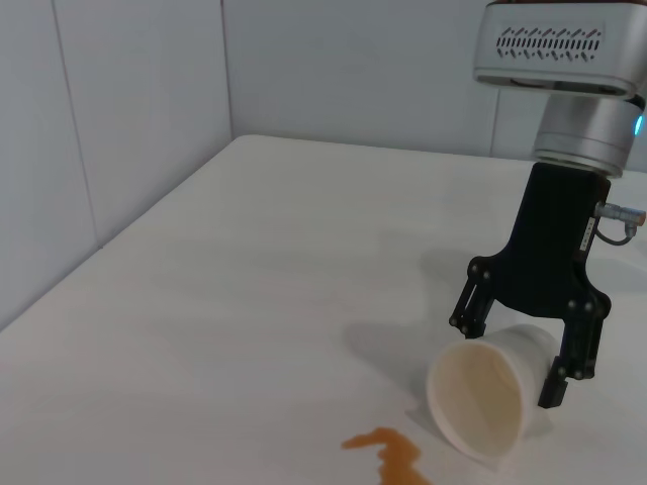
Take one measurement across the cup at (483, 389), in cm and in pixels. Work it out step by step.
Real size ≈ 10.4 cm
Endpoints: (447, 440), (530, 325)
Size in the image = sqrt((530 - 447)^2 + (440 - 325)^2) = 142 px
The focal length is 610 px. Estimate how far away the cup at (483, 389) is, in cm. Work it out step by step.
Distance = focal length * real size / size in the image = 610 * 10.4 / 142 = 44.7 cm
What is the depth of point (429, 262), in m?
0.619
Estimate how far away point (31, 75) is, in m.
0.508
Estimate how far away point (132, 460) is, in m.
0.389
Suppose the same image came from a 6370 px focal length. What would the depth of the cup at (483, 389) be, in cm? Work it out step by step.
Distance = focal length * real size / size in the image = 6370 * 10.4 / 142 = 466.5 cm
